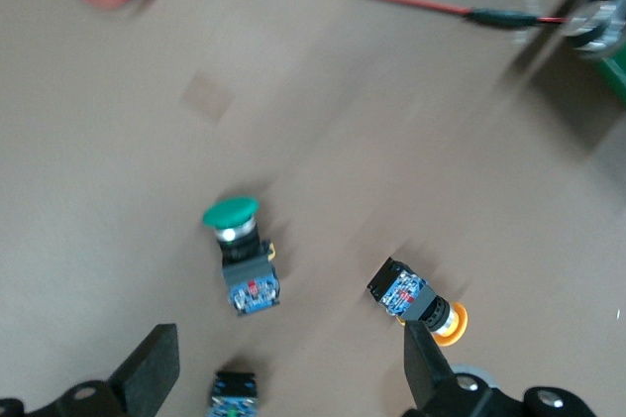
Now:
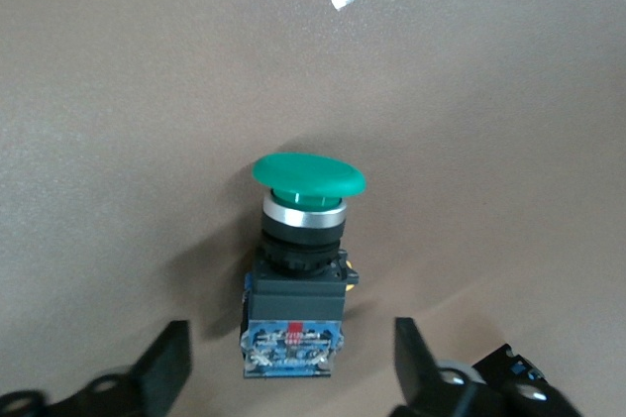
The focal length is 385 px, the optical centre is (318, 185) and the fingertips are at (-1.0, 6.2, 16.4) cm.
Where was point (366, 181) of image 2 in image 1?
[258, 203]
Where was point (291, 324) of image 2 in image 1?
[248, 283]
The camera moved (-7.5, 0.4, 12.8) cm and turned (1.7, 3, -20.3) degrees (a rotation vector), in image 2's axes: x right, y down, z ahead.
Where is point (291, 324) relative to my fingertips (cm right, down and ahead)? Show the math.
Same point in image 1: (248, 283)
Lens distortion: small
Without the rotation = (248, 283) rotated by (-1.7, -3, 20.3) degrees = (194, 262)
Disparity in x = 194 - 291 = -97 px
Pixels from centre = 194 - 318 = -124 px
Depth = (focal length · move right - pixels from centre · move ahead) / disparity = (385 · (-7.5) - (-124) · 12.8) / (-97) = (-2887.5 - (-1587.2)) / (-97) = -1300.3 / (-97) = 13.4 cm
Right of the camera = (x - centre x) · depth / focal length = (291 - 318) · 13.4 / 385 = -0.9 cm
Down from the camera = (y - centre y) · depth / focal length = (324 - 185) · 13.4 / 385 = 4.8 cm
From the fingertips = (right, down, depth) - fingertips = (-0.9, 4.8, 13.4) - (-1.0, 6.2, 16.4) = (0.1, -1.4, -3.0) cm
Would closing now pinch that exact spot? maybe
